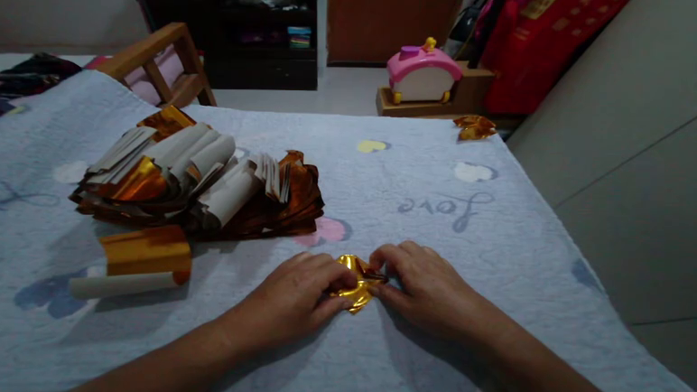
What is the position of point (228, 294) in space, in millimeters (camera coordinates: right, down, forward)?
(-126, 137, 291)

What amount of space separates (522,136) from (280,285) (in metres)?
1.13

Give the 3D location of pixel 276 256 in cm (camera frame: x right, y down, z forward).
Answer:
(-8.6, 9.5, 33.0)

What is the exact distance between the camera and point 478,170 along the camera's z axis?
1.567 ft

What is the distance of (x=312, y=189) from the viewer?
34.3 centimetres

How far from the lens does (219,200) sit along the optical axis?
0.28 m

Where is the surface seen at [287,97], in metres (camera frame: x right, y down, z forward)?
(-0.416, -0.883, 1.831)

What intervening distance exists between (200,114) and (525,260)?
0.63m

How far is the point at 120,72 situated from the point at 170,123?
33.5 cm

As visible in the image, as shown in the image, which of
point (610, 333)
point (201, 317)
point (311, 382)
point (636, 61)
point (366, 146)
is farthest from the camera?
point (636, 61)

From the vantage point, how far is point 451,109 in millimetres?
1061

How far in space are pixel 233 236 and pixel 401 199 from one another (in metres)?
0.24

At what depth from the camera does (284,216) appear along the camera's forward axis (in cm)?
34.7

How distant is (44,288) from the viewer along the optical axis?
280 mm

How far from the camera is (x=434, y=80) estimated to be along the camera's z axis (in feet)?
3.13

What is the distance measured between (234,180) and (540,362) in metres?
0.33

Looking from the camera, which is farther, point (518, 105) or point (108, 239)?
point (518, 105)

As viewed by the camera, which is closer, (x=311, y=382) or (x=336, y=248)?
(x=311, y=382)

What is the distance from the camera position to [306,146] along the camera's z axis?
489mm

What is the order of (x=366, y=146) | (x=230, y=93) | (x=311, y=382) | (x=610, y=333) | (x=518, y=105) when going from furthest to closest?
(x=230, y=93), (x=518, y=105), (x=366, y=146), (x=610, y=333), (x=311, y=382)

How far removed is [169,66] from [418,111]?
2.812 feet

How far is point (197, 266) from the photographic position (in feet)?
1.02
